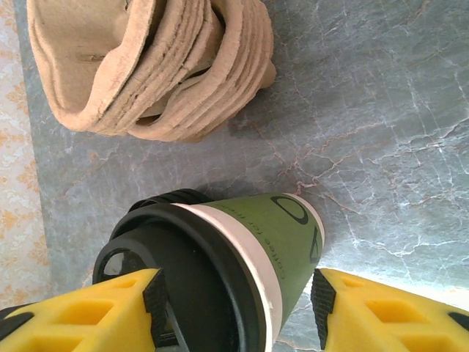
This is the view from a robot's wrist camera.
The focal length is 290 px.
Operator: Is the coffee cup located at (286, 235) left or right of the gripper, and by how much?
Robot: 26 millimeters to the right
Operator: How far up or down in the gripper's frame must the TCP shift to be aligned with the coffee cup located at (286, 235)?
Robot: 24 millimeters down
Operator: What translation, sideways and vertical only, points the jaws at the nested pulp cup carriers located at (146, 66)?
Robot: 36 millimeters to the left / 61 millimeters up
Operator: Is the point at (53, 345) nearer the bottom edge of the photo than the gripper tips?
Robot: yes
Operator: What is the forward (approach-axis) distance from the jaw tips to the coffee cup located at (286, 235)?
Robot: 54 millimeters
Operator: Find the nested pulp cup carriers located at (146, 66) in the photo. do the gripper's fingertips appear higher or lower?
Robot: lower
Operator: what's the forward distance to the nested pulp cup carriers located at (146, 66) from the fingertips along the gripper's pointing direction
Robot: 50 millimeters
